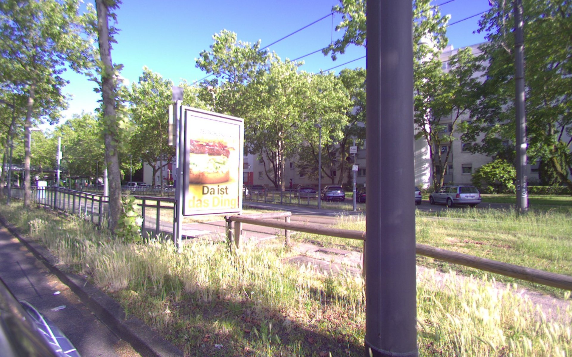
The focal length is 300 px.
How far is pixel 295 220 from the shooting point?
11.9m

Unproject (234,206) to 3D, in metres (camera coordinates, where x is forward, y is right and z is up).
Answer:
(6.08, -0.97, -0.58)

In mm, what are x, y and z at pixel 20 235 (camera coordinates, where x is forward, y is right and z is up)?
(7927, -6975, -1501)

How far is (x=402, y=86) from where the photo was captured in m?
1.92

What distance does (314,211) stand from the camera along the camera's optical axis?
15.6 metres

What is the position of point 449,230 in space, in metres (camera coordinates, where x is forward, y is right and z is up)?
(8.91, 5.02, -1.54)

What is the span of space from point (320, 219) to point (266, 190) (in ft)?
25.6

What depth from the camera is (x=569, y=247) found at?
5672 mm

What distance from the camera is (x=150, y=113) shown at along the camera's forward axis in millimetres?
28933

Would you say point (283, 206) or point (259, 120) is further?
point (259, 120)

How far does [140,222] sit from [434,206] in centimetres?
2091

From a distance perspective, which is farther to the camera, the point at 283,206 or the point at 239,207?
the point at 283,206

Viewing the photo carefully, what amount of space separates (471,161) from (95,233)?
41573 millimetres

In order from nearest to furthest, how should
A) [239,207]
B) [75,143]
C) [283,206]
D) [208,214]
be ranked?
[208,214], [239,207], [283,206], [75,143]

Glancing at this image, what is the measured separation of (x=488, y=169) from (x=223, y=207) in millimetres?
35646

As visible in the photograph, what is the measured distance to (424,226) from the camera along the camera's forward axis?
31.4 feet

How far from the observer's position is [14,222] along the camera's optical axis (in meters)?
9.76

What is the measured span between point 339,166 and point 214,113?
3811 centimetres

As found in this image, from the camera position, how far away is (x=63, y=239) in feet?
20.3

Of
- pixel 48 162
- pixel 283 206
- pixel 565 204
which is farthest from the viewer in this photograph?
pixel 48 162

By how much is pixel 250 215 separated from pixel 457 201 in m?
18.5

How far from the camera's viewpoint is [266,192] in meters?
19.5

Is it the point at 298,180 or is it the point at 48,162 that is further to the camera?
the point at 48,162
